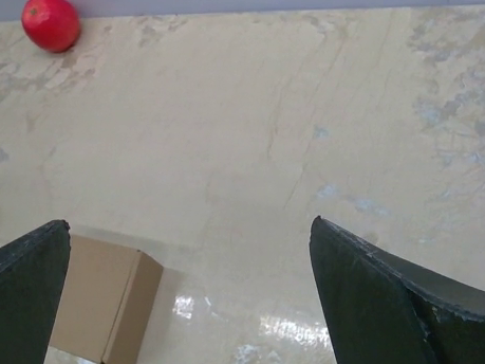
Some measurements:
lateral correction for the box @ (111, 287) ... left
